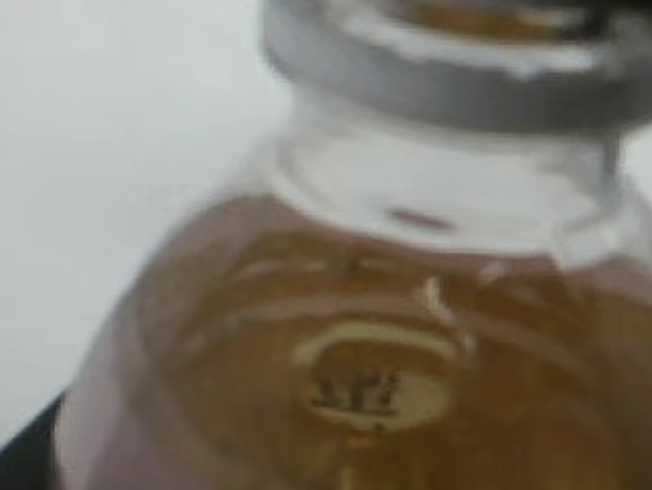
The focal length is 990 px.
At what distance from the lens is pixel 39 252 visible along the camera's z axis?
37.9 cm

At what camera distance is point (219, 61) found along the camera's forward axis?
536 millimetres

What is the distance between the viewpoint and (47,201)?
408 mm

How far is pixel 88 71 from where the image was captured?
0.511 metres

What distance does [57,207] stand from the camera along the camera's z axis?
405 millimetres

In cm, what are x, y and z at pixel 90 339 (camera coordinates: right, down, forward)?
(-7.8, 3.1, 34.0)

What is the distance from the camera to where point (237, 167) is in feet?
1.358

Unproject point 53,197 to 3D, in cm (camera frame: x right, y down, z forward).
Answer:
(-11.0, -2.0, 41.0)

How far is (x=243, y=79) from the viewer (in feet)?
1.704

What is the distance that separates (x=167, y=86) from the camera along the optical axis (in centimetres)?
50.5

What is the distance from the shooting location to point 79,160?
0.436m
